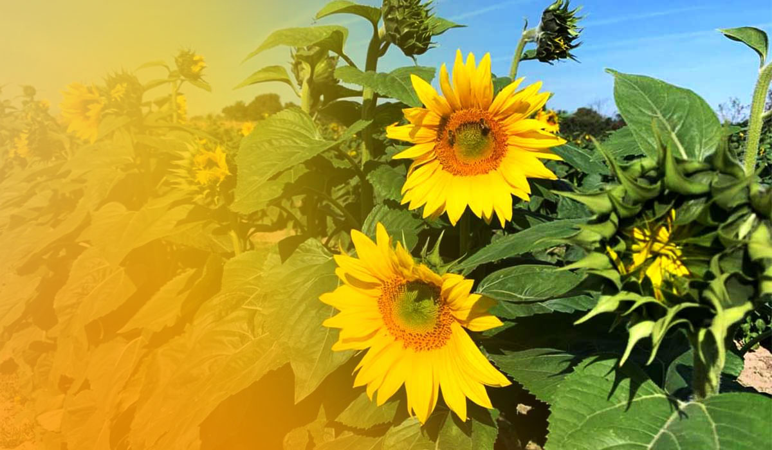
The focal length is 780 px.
Operator: How far back from the lens is the spot at (103,368) in mm?
Robot: 1292 mm
Operator: Which is more close to camera, the sunflower center disc @ (415,314) or the sunflower stem @ (369,116)?
Robot: the sunflower center disc
Operator: The green leaf @ (277,153) — depth in mm?
Robot: 955 mm
Operator: Which is nearer in depth, the spot at (318,107) or the spot at (431,204)?
Robot: the spot at (431,204)
Operator: Give me the depth of the spot at (253,290). I need it in mm.
Robot: 1070 mm
